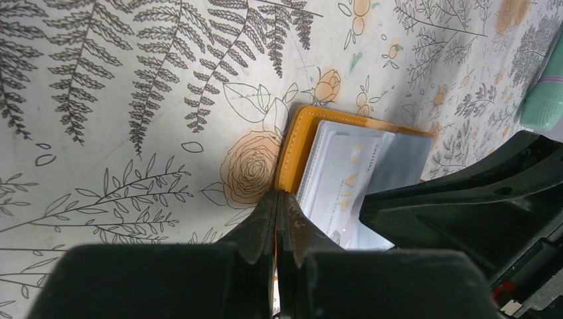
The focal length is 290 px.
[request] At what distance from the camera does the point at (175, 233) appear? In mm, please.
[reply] Approximately 123 mm.
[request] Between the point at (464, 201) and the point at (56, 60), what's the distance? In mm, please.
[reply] Straight line: 192 mm.
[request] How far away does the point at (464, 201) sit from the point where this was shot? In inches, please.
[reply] It's 6.3 in away.
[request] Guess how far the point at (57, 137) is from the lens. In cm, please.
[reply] I'd say 8.5 cm.
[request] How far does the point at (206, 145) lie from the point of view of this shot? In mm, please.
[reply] Somewhere near 117 mm.
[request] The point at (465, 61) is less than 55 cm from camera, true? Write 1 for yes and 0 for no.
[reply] 1
